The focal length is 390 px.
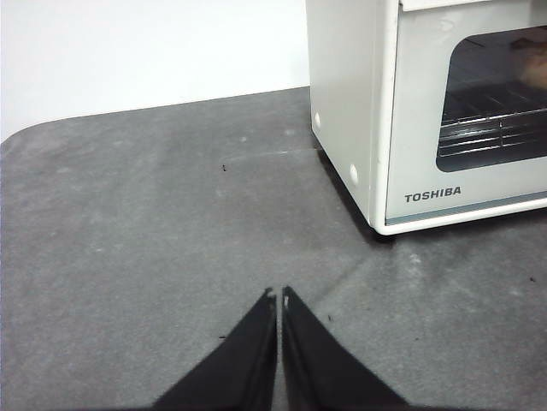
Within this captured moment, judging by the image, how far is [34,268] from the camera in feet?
1.10

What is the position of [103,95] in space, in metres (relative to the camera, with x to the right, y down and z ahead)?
(-0.298, -0.187, 0.660)

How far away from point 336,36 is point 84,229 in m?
0.29

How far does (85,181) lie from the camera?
46.9 centimetres

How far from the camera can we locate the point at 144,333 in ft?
0.87

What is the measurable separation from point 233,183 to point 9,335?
9.39 inches

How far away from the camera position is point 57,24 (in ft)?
1.95

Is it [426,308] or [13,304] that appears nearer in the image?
[426,308]

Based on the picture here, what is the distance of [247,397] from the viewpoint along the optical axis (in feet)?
0.22

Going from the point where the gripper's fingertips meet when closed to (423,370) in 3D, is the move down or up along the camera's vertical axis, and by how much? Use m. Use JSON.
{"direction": "down", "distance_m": 0.067}

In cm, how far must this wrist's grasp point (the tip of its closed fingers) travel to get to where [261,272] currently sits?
17.4

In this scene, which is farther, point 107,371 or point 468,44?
point 107,371

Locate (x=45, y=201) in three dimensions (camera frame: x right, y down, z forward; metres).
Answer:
(-0.262, -0.005, 0.437)

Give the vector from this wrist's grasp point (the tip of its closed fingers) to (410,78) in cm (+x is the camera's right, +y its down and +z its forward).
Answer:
(7.5, -10.0, 9.2)

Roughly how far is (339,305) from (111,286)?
0.18m

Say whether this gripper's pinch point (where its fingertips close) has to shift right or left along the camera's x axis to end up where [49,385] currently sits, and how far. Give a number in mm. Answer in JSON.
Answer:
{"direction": "left", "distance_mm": 141}

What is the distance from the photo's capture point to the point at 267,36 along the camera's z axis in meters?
0.65

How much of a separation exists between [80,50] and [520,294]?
670mm

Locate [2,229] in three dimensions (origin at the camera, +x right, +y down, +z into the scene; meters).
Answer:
(-0.281, 0.024, 0.395)

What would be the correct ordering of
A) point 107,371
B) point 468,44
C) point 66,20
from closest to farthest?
point 468,44 < point 107,371 < point 66,20

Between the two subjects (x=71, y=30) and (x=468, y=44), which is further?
(x=71, y=30)

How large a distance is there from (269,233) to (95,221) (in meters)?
0.18

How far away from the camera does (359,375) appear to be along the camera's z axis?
73 mm

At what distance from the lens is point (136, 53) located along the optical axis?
63.2 cm

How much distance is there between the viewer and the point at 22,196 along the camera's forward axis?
1.486 feet

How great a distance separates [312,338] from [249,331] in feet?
0.05

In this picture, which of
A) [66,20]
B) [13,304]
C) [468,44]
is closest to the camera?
[468,44]
